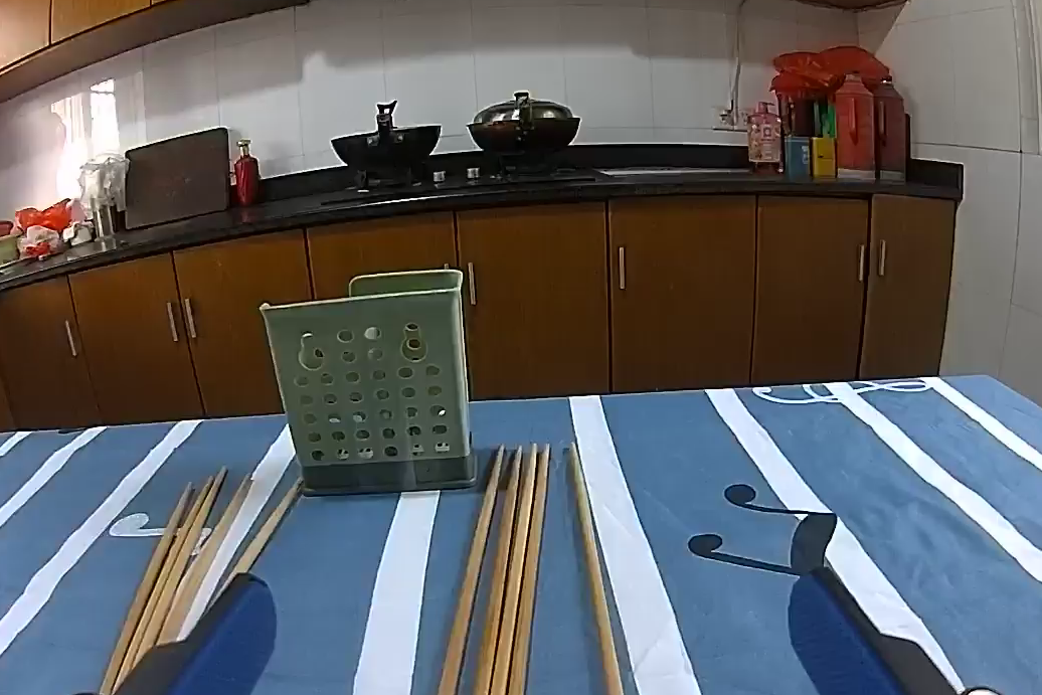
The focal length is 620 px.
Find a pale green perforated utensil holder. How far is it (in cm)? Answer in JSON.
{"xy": [367, 366], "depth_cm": 39.3}
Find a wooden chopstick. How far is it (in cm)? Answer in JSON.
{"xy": [490, 494], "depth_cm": 41.6}
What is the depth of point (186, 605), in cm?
31.0
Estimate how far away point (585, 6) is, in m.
1.756
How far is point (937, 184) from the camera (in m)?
1.612
